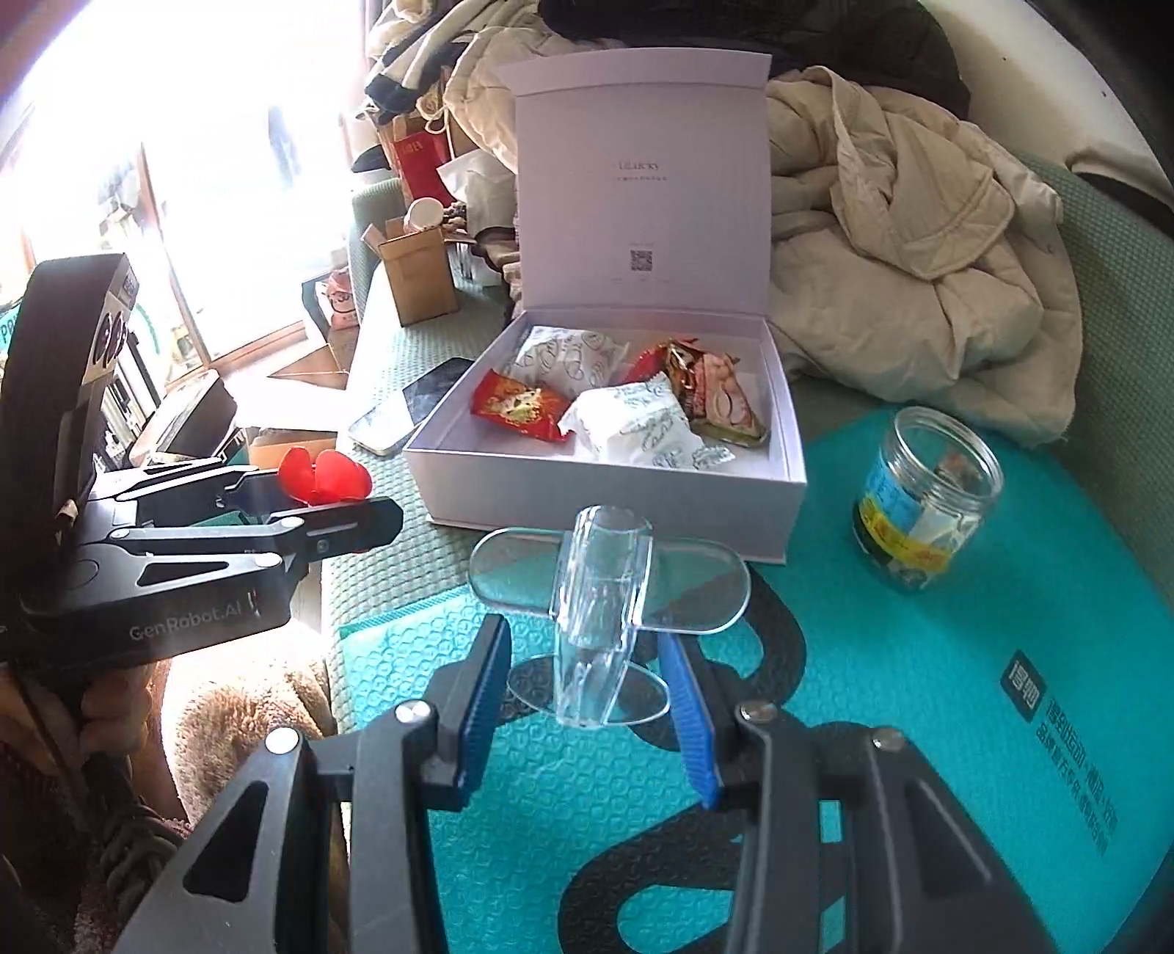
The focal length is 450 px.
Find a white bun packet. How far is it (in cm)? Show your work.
Pixel: (569, 362)
Opposite edges: (522, 345), (613, 374)
Size in pixels = √((613 - 522)² + (374 - 345)²) = 96 px
Real size ≈ 7.7 cm
Distance = focal length × real size / size in pixels = 450 × 7.7 / 96 = 36.1 cm
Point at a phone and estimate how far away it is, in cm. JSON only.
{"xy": [389, 425], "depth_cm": 36.0}
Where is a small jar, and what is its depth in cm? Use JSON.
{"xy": [935, 481], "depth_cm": 16.9}
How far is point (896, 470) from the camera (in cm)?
19.1
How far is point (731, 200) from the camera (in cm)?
29.6
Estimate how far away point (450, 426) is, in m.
0.295
